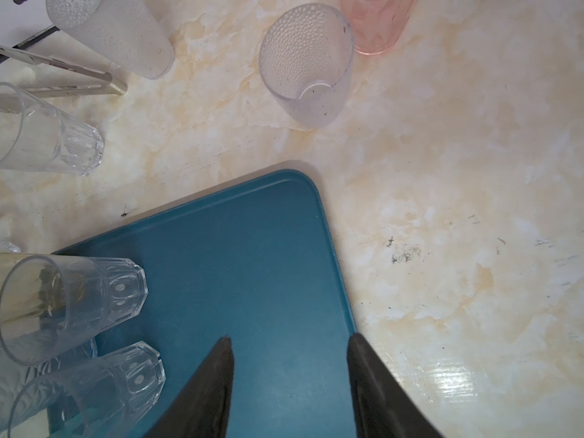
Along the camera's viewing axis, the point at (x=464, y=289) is 8.6 in out.
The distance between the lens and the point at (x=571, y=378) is 7.8 in.
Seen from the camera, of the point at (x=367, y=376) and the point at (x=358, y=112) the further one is the point at (x=358, y=112).
